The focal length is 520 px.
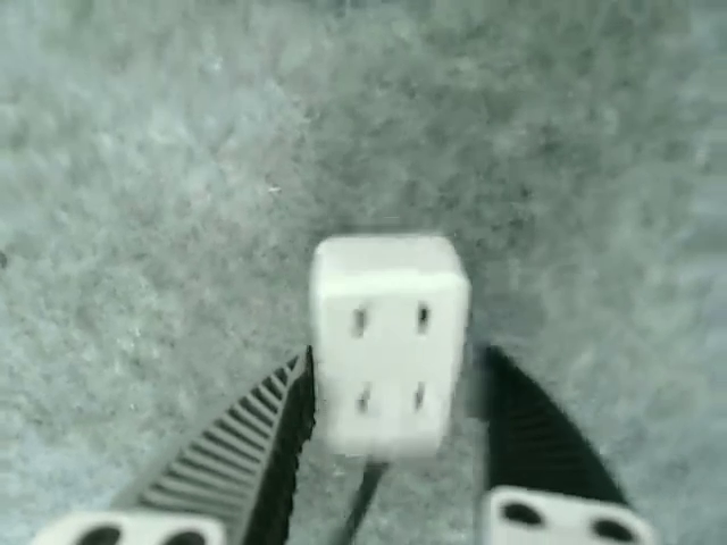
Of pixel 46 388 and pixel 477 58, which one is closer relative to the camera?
pixel 477 58

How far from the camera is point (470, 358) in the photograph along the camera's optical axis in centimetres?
12.9

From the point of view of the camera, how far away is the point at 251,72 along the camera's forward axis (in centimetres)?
9.7

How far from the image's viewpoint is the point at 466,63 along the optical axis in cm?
9.5

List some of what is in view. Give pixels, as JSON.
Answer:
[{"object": "white outlet socket", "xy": [389, 342]}]

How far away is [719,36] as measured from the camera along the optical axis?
0.300 ft

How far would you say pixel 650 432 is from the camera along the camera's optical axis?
0.139 meters

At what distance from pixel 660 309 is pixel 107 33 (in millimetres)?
130

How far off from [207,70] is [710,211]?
0.345ft

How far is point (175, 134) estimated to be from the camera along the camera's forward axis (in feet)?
0.346

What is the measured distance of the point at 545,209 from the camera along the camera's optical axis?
0.107 m

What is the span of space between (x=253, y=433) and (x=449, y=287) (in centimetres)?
4.4

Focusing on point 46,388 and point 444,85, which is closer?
point 444,85

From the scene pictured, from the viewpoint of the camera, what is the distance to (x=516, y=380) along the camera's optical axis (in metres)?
0.111

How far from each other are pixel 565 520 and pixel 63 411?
132 mm

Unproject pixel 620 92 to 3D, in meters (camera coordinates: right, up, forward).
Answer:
(0.050, 0.033, 0.097)

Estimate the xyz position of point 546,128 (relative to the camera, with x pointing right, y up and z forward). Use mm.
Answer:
(37, 27, 100)

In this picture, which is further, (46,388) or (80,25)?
(46,388)
